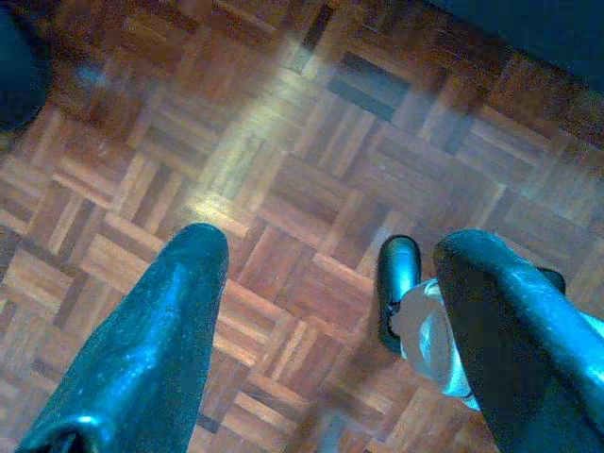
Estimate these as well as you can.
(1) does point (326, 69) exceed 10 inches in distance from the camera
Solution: Yes
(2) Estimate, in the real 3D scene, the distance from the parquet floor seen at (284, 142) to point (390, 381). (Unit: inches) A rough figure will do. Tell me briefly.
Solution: About 18 inches, straight-line.
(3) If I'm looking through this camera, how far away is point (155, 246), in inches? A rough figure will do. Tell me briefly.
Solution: Roughly 28 inches.
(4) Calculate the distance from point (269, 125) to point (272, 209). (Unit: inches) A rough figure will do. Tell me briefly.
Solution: That's roughly 6 inches.
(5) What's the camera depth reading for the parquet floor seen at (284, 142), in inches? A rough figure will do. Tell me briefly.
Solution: About 26 inches from the camera.
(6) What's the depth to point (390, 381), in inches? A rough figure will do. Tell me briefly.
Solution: Estimated at 27 inches.
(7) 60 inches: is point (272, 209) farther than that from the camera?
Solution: No
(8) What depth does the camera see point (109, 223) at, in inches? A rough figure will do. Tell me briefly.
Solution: The depth is 28 inches.
